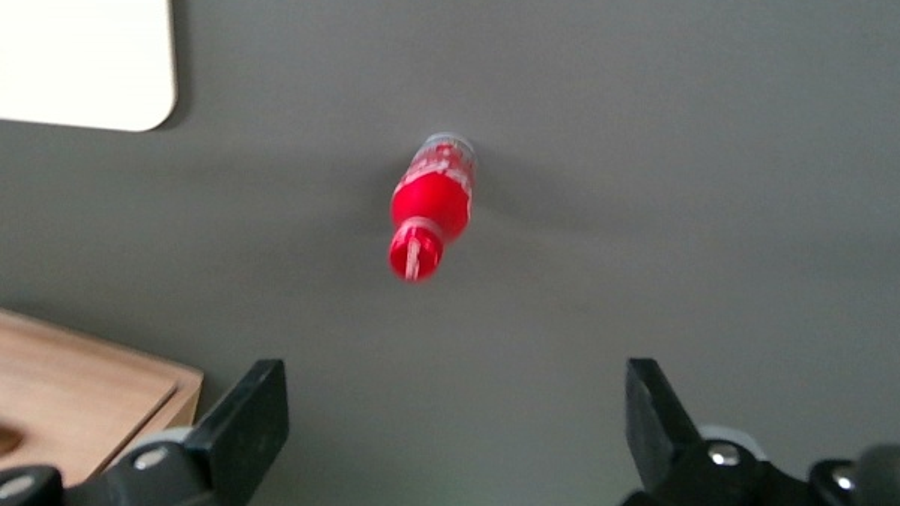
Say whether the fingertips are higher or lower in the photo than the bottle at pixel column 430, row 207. The fingertips are lower in the photo.
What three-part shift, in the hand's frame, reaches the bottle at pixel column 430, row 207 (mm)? Shift 22 mm to the left, 11 mm up and 174 mm forward.
